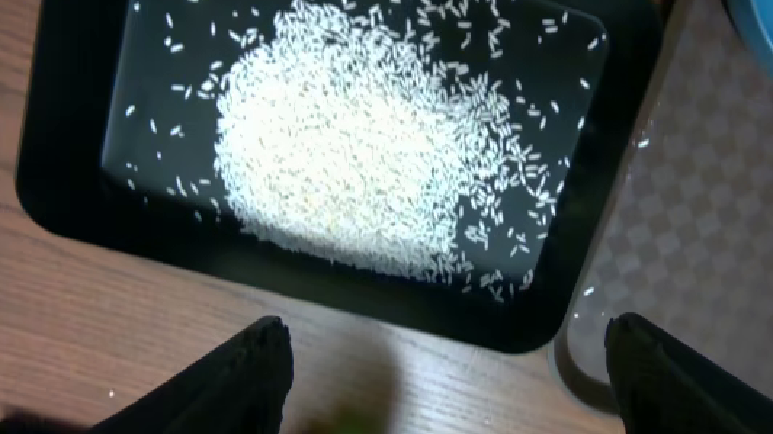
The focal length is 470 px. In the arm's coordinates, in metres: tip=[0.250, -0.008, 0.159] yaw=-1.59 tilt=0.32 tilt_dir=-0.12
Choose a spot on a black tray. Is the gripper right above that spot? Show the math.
Black tray: pixel (79, 202)
Spot straight below the gripper: (433, 192)
Gap right in the picture ≈ -0.185 m
Gap up in the picture ≈ -0.005 m
Picture right, in the arm's axes = (cos(yaw), sin(yaw)) = (cos(-1.59), sin(-1.59)) = (-0.019, -1.000)
Picture up, in the arm's axes = (-sin(yaw), cos(yaw)) = (1.000, -0.019)
Move = gap right × picture right + gap up × picture up = -0.185 × (-0.019, -1.000) + (-0.005) × (1.000, -0.019) = (-0.001, 0.185) m
Goal = tip + move = (0.250, -0.008) + (-0.001, 0.185) = (0.249, 0.177) m
Distance to move = √((-0.001)² + 0.185²) = 0.185 m
Lined up (within 0.02 m)? 0.185 ≥ 0.02, so no
